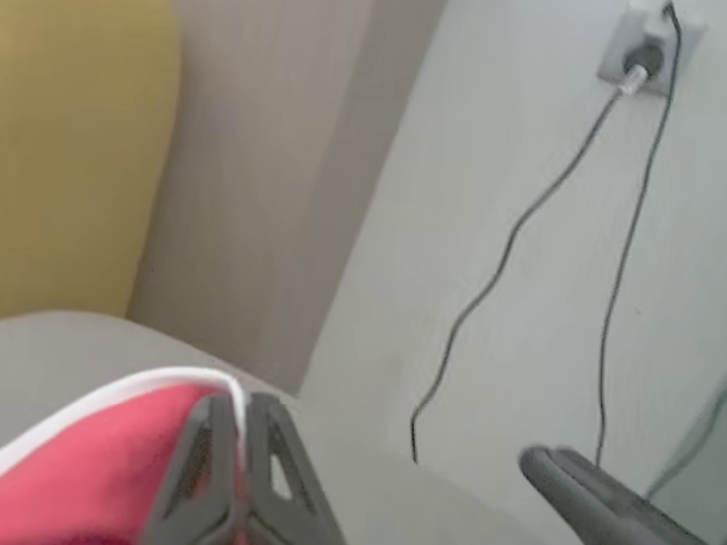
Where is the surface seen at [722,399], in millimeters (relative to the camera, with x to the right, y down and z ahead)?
(411, 150, 837)

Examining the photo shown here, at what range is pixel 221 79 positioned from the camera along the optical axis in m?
0.776

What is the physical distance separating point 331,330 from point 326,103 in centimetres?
40.6

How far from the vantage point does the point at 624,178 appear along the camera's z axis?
88.6cm

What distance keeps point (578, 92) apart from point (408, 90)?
208 mm

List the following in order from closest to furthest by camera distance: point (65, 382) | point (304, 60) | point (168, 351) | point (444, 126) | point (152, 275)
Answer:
point (65, 382), point (168, 351), point (304, 60), point (152, 275), point (444, 126)

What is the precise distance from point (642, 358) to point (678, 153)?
0.248 meters

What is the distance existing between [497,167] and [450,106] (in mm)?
102

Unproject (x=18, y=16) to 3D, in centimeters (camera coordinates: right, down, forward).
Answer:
(-28.5, -21.5, 53.5)

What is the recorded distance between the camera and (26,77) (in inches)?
21.50

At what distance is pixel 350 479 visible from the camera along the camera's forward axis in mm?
472

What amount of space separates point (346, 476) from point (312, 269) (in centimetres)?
44.3

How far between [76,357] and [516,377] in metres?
0.637

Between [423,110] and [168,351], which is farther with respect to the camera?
[423,110]

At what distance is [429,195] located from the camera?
97.4 centimetres

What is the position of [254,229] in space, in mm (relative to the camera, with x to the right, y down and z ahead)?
(-130, -51, 794)

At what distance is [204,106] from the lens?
31.03 inches

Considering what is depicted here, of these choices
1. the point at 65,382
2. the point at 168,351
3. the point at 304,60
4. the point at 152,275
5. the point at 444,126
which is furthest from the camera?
the point at 444,126

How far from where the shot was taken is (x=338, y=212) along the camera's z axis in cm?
88.9

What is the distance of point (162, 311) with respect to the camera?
84.4 cm

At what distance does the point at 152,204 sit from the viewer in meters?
0.780

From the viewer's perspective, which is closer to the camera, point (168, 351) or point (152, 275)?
point (168, 351)

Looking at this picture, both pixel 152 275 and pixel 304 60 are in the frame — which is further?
pixel 152 275
